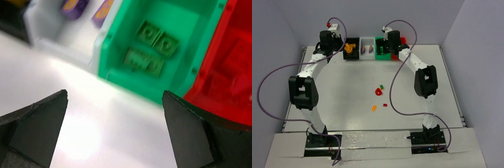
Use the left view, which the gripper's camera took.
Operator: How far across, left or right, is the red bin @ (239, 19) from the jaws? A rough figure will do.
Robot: 18 cm right
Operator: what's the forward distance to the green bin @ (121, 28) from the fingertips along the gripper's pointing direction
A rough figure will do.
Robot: about 11 cm
